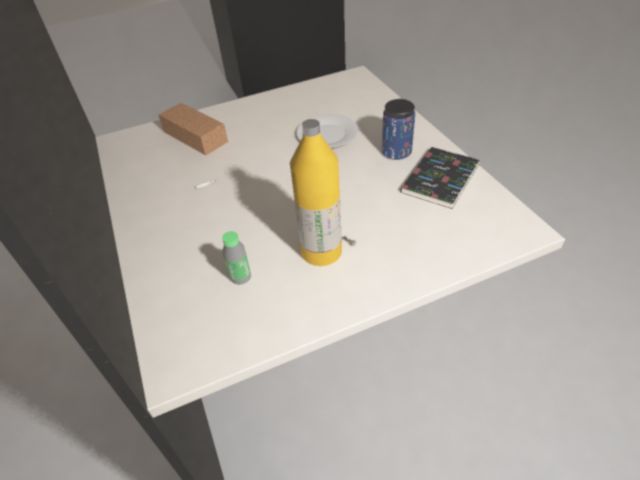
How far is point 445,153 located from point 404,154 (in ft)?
0.338

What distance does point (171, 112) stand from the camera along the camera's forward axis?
1.357 metres

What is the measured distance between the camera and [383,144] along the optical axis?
122.6cm

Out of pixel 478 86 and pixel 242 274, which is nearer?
pixel 242 274

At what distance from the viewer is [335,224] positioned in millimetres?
933

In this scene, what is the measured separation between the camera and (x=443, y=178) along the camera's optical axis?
3.768 feet

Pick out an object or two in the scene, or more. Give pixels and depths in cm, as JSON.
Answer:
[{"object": "plate", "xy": [334, 129], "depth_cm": 134.6}, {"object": "bottle", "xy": [317, 197], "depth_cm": 86.5}]

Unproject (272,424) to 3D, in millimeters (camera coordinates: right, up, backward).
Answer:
(-168, -654, -1710)

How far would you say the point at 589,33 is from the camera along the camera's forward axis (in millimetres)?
3739

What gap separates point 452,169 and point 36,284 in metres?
0.924

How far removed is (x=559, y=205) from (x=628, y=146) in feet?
2.332

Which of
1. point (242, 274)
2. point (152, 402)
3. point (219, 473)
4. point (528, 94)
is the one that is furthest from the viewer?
point (528, 94)

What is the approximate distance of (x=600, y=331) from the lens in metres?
1.893

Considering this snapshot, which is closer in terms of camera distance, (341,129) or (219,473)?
(341,129)

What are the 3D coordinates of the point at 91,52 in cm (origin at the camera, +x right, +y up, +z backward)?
(-191.9, 157.4, -405.1)

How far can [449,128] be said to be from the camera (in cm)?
294.2

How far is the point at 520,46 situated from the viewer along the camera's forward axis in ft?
11.989

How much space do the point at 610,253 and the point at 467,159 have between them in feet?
4.527
